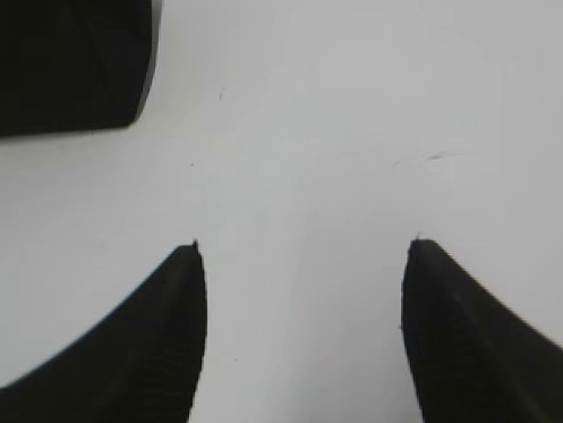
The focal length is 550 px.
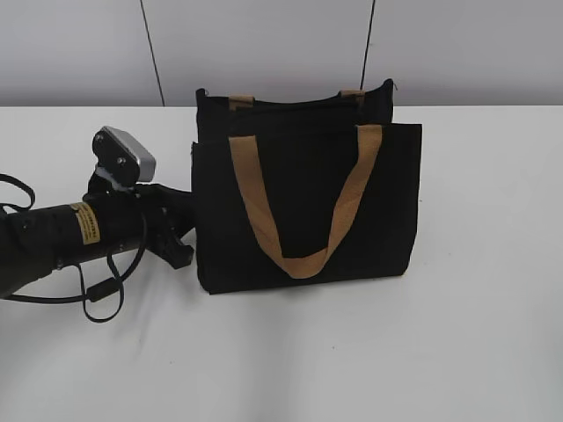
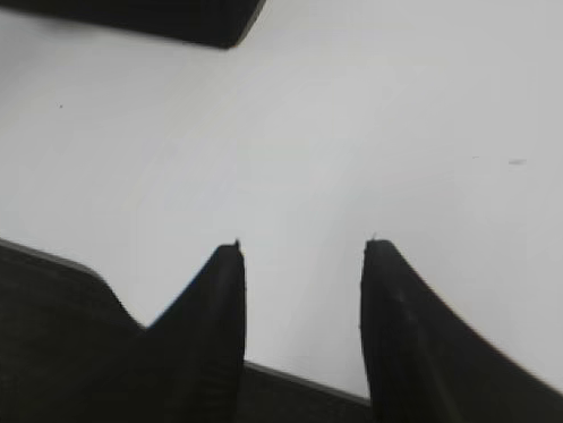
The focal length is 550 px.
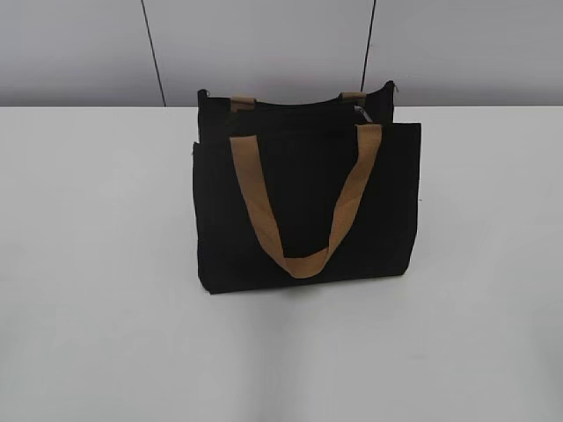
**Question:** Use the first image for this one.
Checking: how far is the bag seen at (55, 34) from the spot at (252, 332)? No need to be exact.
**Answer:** 0.22 metres

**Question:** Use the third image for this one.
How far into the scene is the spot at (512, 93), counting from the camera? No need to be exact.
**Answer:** 0.40 metres

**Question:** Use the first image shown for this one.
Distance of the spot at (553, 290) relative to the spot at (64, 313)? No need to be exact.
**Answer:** 0.29 metres

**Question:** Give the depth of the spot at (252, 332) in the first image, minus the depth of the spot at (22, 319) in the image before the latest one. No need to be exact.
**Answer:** -0.74 metres

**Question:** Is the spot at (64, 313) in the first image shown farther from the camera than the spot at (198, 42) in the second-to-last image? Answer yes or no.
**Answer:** no

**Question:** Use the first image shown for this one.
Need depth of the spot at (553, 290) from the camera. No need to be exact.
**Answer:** 0.33 metres

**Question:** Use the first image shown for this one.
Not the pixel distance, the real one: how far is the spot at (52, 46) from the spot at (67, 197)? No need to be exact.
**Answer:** 0.10 metres

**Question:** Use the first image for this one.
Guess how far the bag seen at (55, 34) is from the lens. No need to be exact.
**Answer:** 0.35 metres

